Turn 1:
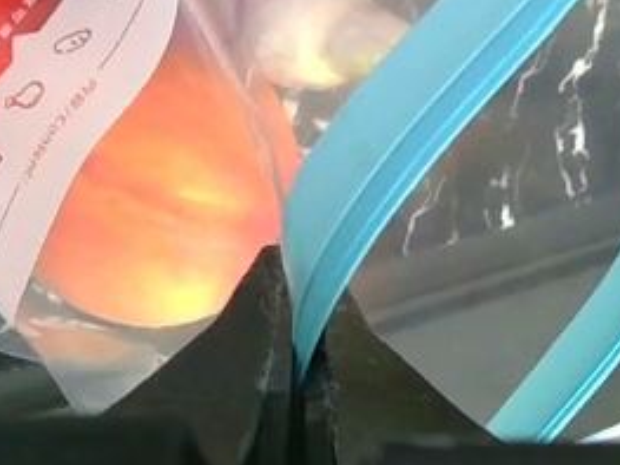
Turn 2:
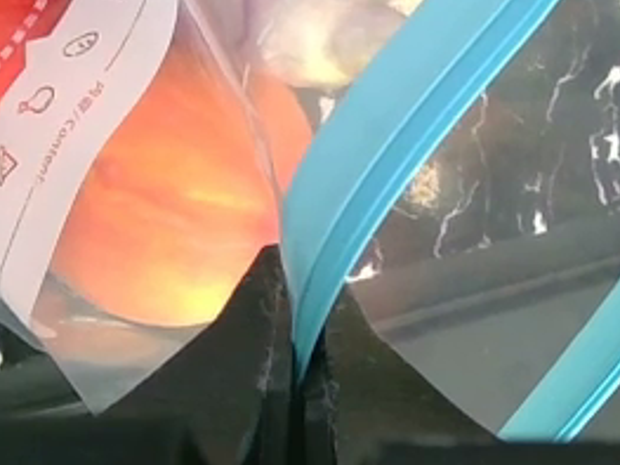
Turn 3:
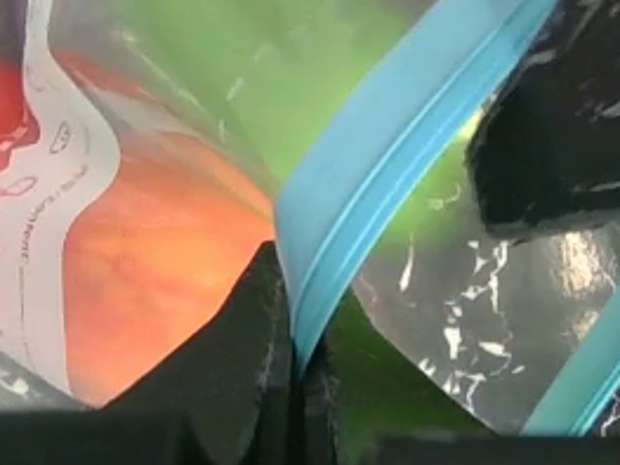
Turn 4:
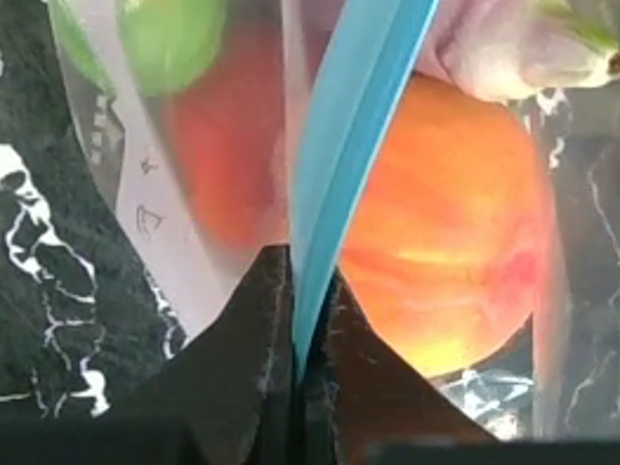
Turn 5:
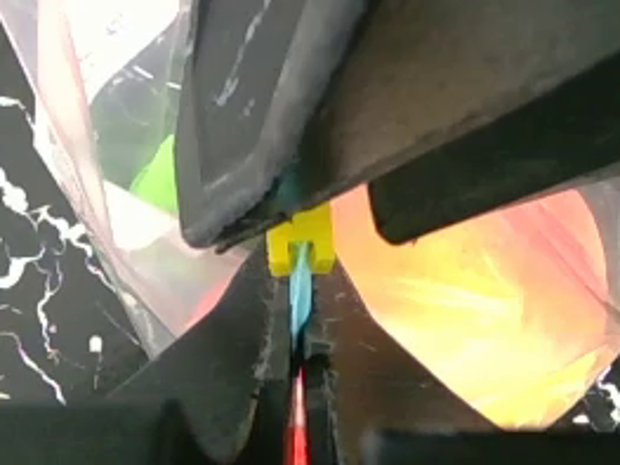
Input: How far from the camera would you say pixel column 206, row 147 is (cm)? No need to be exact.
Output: 9
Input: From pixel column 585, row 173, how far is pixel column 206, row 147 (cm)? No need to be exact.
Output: 4
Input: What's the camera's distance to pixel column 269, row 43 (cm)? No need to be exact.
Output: 8
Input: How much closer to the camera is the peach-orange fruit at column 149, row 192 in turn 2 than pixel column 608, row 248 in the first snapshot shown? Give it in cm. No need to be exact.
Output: 28
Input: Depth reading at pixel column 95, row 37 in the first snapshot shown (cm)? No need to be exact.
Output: 25
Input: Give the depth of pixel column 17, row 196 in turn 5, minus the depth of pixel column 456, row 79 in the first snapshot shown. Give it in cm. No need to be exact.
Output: 27
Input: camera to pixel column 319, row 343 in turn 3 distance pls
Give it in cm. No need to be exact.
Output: 11
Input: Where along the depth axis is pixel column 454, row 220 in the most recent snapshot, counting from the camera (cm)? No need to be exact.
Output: 11
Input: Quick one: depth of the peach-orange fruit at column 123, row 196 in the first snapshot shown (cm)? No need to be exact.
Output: 24
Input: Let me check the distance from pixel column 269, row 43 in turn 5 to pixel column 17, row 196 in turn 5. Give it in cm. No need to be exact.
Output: 32
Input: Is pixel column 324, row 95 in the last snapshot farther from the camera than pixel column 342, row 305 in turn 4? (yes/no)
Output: no
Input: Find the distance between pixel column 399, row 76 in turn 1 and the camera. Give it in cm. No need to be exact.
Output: 11
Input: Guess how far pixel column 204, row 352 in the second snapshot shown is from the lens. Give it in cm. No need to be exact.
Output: 10
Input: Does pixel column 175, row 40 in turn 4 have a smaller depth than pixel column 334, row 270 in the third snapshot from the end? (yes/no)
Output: no
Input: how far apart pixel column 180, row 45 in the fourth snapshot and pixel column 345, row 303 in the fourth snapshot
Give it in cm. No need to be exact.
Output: 13
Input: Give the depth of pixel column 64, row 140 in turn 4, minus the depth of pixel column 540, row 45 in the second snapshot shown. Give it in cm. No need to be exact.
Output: -11
